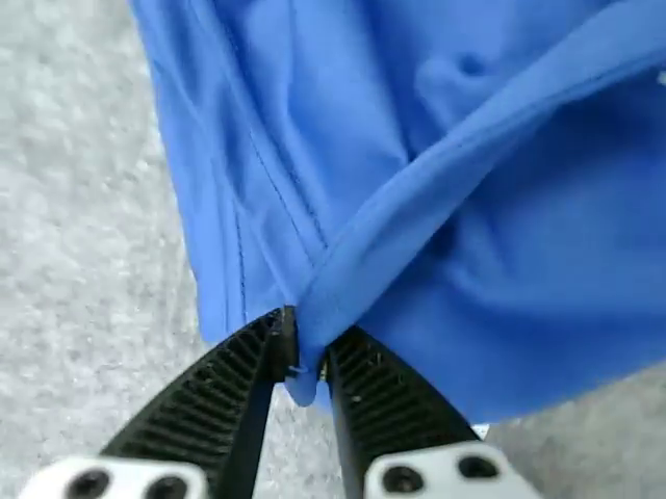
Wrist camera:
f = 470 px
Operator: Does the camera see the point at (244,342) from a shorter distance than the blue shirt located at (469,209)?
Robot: Yes.
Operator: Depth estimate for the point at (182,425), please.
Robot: 8.5 cm.
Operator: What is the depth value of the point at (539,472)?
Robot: 16.4 cm.
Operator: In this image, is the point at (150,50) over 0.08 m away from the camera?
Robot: Yes.
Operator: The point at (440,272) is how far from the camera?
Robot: 14.4 cm.
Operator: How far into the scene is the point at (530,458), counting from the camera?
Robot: 16.3 cm.
